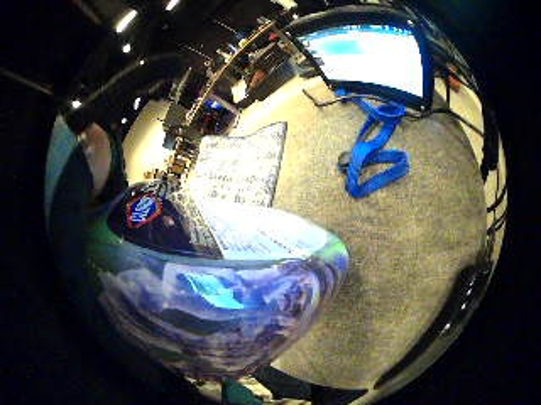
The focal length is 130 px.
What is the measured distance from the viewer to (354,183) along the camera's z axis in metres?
0.112

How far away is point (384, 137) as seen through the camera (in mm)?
97
